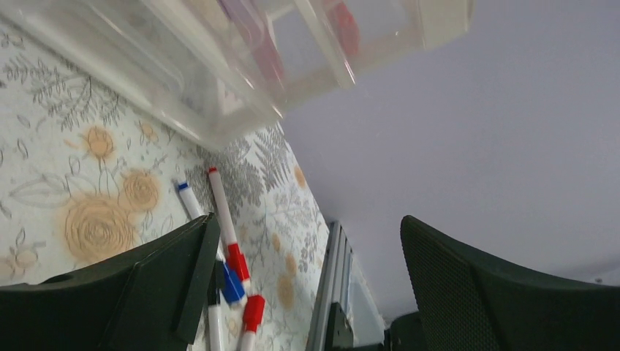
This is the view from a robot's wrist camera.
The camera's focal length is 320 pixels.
(1) In the camera view, is neither 'the gripper is right of the red-capped marker @ (254, 307)' nor 'the red-capped marker @ (254, 307) is left of the gripper' false?
Solution: yes
(2) If this photo were mirrored horizontally, on which side of the red-capped marker @ (254, 307) would the gripper appear, left or right?
Solution: left
(3) Taking leftward in the camera view as positive, is the sideways position of the red marker @ (237, 263) minus that of the gripper positive or negative?
Solution: positive
